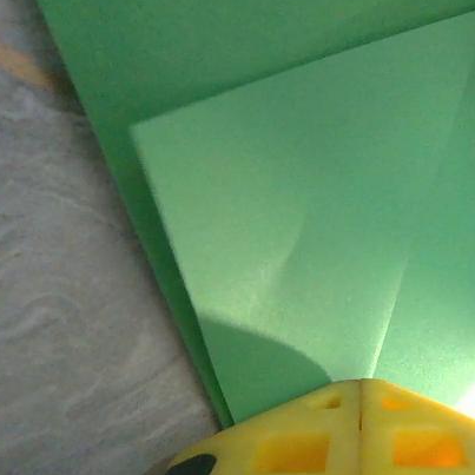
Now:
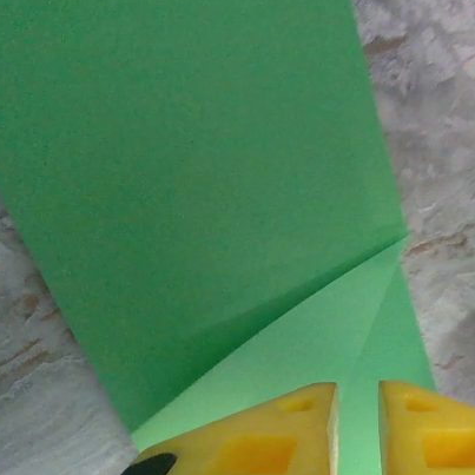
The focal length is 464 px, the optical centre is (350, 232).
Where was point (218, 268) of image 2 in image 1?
[268, 23]
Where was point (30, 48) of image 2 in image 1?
out of view
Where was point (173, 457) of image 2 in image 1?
on the gripper
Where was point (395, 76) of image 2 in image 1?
out of view
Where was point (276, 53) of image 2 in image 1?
out of view
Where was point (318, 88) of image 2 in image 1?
out of view
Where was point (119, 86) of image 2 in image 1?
out of view
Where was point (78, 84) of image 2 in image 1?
out of view
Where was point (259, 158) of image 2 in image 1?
out of view
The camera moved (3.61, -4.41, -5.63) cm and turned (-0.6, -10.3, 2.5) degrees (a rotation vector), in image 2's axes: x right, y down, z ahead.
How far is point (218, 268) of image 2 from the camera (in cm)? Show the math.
Same point in image 1: (268, 23)
Lens distortion: small
Corrected for the turn = (268, 23) rotated by (0.6, 10.3, -2.5) degrees = (343, 23)
Parallax in y = 23 - 268 = -245 px
Pixels from centre = 23 - 232 = -209 px
Depth = (focal length * move down - pixels from centre * move ahead) / parallax = (464 * (-4.41) - (-209) * (-5.63)) / (-245) = (-2046.24 - 1176.67) / (-245) = -3222.91 / (-245) = 13.2 cm
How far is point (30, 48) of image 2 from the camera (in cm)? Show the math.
Same point in image 1: out of view, so can't triangulate
Depth ≈ 10.2 cm
